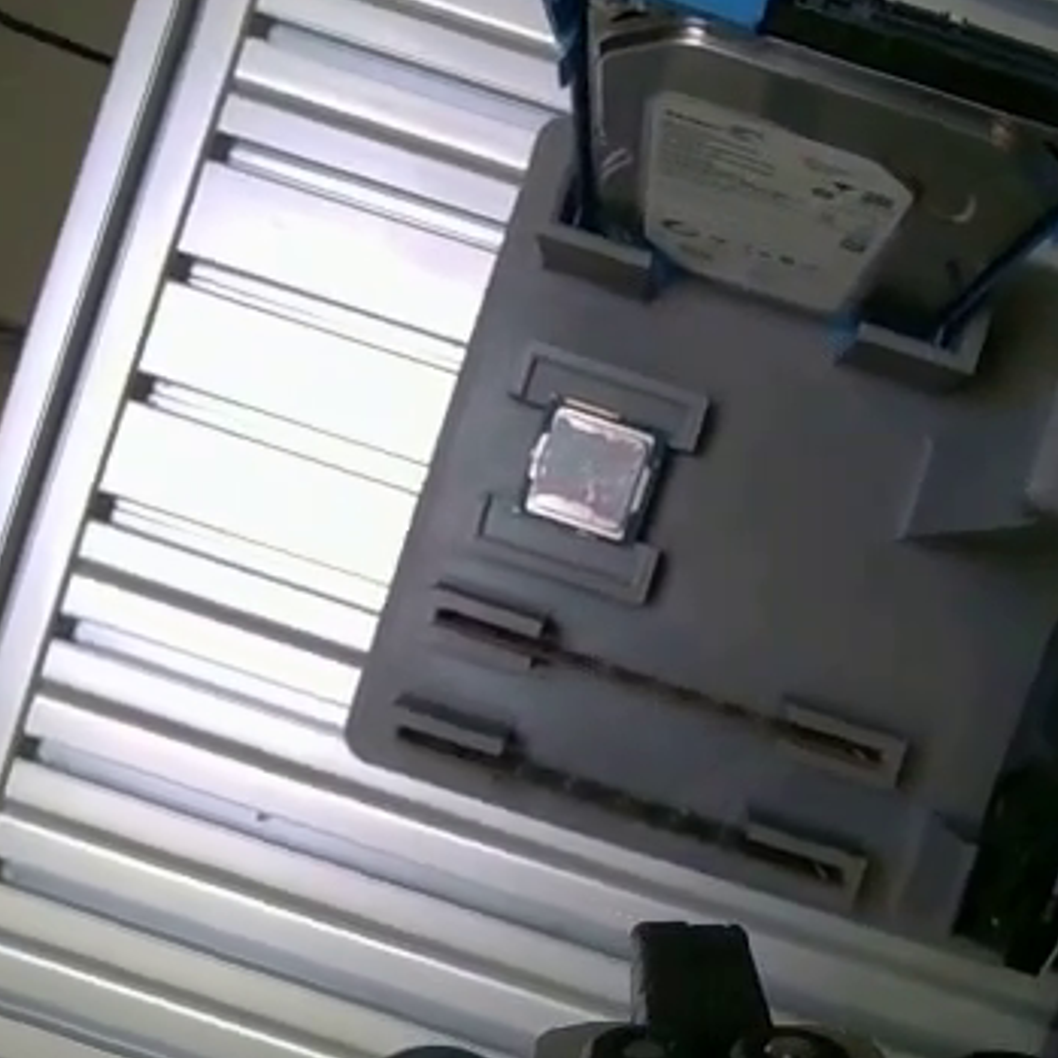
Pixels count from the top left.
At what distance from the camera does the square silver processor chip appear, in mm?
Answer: around 351 mm
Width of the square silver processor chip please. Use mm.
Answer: around 36 mm
